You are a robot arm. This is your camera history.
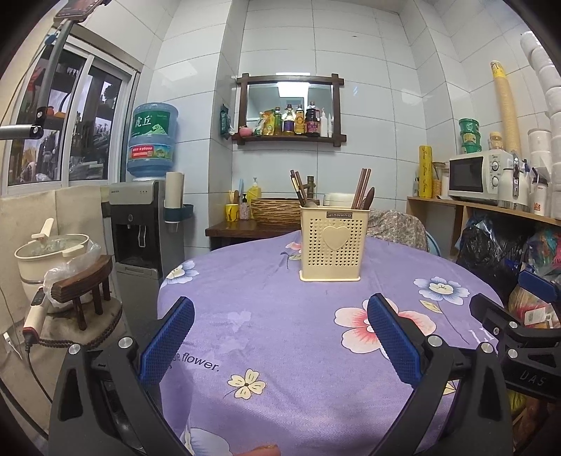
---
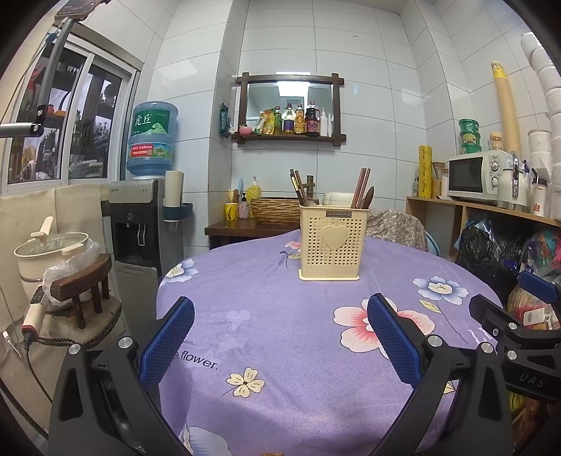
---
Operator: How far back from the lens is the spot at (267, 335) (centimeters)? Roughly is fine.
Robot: 26
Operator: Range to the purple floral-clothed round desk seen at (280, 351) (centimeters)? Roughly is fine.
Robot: 23
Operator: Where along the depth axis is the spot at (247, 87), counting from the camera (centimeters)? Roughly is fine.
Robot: 129
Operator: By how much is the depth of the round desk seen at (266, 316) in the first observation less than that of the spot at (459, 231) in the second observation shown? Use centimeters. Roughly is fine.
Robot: 68
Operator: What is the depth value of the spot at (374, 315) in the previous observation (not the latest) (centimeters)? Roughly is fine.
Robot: 10
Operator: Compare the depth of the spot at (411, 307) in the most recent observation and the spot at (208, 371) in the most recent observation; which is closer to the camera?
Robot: spot at (208, 371) in the most recent observation
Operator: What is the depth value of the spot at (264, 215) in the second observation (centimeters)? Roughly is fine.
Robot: 108
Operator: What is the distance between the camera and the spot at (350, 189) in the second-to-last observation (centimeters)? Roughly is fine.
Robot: 141
